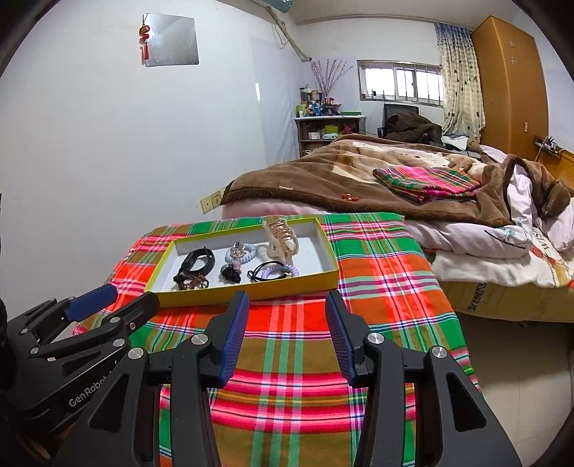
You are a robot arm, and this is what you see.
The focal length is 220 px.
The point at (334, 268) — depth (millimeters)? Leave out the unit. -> 291
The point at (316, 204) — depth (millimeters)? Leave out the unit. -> 570
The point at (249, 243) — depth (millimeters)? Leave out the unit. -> 404
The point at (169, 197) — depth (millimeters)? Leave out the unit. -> 1070
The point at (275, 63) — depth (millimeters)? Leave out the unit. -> 1649
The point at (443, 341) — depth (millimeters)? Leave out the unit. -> 182
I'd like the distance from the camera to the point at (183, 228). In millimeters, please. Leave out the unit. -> 495
